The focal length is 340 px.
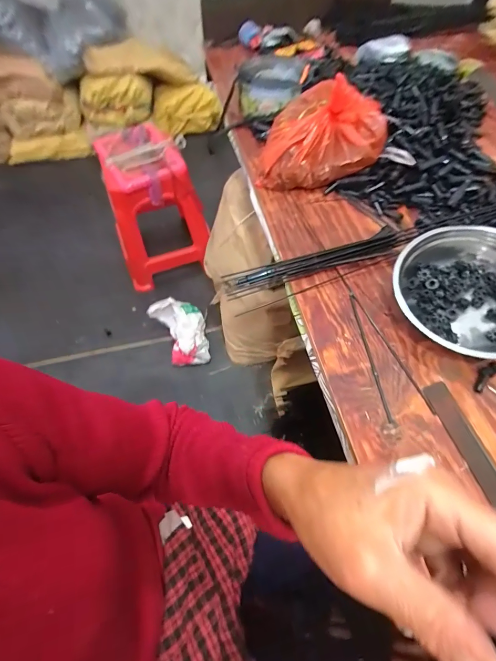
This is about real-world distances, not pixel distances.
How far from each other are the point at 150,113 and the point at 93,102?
33.8 centimetres

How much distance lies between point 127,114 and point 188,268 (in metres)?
1.313

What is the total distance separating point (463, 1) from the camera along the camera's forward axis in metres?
1.189

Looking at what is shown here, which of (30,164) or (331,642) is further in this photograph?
(30,164)

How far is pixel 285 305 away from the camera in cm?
103.1

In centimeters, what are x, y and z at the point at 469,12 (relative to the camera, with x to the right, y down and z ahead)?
(80.0, -114.5, 122.0)

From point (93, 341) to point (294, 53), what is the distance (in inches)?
48.82

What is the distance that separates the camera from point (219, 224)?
1137 mm

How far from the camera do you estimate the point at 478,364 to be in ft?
1.624

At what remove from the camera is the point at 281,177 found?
0.691 metres

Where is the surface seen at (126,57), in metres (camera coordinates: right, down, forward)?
(-0.656, -1.471, 1.825)

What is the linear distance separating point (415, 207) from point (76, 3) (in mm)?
2116

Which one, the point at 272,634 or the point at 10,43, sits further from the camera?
the point at 10,43

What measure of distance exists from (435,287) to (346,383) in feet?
0.736

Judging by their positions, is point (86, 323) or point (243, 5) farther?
point (86, 323)

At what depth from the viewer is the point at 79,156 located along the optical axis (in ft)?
6.795

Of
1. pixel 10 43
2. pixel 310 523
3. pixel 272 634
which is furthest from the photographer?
pixel 10 43

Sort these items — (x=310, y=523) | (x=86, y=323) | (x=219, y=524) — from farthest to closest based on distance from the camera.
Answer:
(x=86, y=323), (x=219, y=524), (x=310, y=523)

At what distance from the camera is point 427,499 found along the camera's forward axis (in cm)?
15.8

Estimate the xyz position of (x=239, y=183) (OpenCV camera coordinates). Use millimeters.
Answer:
(-25, -428, 987)

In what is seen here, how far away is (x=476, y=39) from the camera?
3.748 ft

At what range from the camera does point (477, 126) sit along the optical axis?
83.0cm

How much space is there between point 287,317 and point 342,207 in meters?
0.426
